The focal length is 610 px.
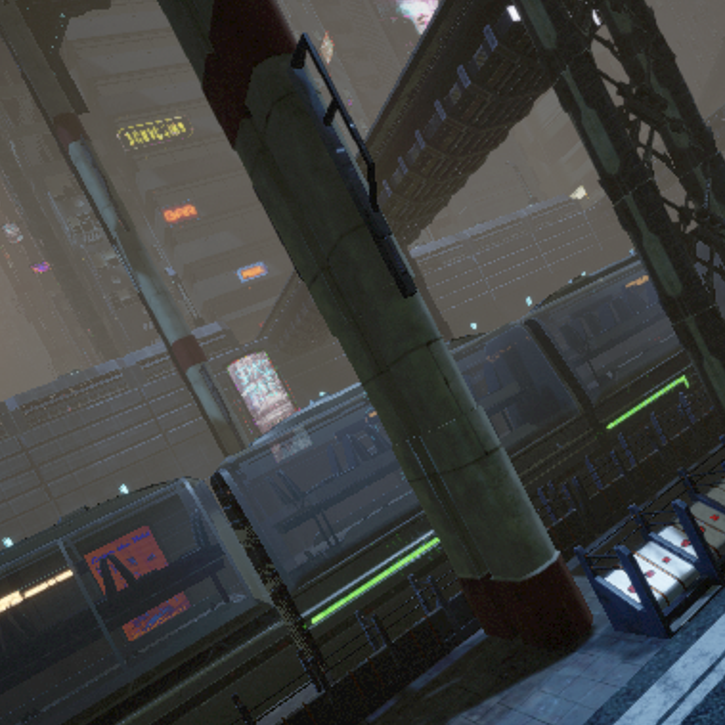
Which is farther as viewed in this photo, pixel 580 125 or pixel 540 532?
pixel 580 125

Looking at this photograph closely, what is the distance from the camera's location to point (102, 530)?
32.0 m

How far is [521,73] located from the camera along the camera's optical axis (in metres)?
15.6

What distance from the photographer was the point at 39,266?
67.9 meters

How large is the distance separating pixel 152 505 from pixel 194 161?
2842 centimetres

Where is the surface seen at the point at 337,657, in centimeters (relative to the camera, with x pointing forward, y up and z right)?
(1089, -545, -42)

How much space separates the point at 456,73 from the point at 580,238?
35.5 meters

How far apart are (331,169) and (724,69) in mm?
69525

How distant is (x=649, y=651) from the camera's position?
6.95m

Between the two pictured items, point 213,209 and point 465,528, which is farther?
point 213,209

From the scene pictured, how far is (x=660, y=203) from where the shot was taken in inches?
499

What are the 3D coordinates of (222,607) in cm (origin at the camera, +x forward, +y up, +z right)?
(1068, -433, -240)

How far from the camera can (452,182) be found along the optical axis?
2118cm

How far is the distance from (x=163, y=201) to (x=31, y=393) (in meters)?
20.3

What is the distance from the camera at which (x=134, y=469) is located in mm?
33577

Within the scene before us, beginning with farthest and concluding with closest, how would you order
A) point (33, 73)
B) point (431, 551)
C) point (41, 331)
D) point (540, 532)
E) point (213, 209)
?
point (41, 331) > point (213, 209) > point (33, 73) > point (431, 551) > point (540, 532)

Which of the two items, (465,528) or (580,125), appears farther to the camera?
(580,125)

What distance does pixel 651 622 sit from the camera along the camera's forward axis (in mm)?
7137

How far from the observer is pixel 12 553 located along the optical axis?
35.3 feet

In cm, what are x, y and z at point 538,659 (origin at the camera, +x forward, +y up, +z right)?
(822, -429, 256)

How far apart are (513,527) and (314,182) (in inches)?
215

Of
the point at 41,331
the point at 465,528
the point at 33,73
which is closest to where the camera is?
the point at 465,528

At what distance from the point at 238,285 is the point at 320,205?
133 feet
